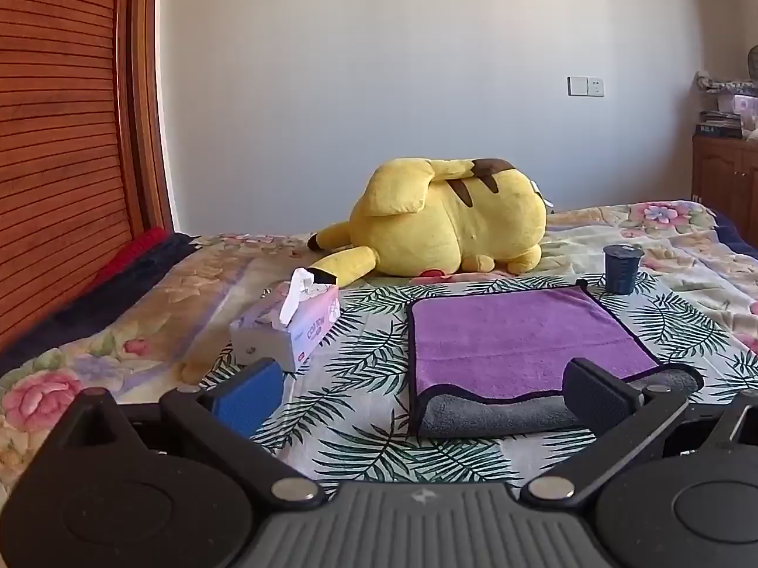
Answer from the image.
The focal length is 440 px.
Tell me how wide the yellow plush @ [446, 216] is. I need it in millimetres. Answer in JSON.
=> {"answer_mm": 206}
how long is the yellow plush @ [446, 216]
I need it in millimetres. Answer in JSON.
=> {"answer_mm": 441}
I'm trying to figure out if the tissue box @ [254, 337] or the yellow plush @ [446, 216] is closer to the camera. Which? Answer in JSON.
=> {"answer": "tissue box"}
which is deeper the dark blue cup @ [621, 258] or the switch plate @ [575, 84]
Answer in JSON.
=> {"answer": "switch plate"}
